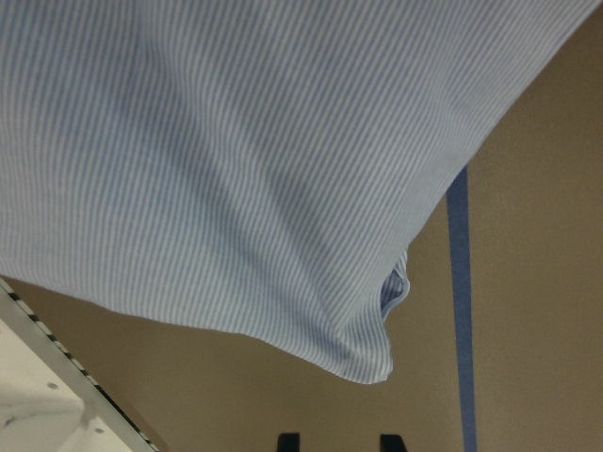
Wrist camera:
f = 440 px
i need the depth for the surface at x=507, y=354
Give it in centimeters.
Depth: 27.1 cm.
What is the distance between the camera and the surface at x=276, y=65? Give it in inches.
Depth: 5.6 in.
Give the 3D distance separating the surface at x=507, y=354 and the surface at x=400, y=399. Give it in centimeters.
They're about 8.0 cm apart.
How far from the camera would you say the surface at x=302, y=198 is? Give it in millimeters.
About 166 mm from the camera.
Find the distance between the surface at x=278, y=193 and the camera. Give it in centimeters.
Around 16.8 cm.
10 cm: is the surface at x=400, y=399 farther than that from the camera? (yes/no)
Yes.
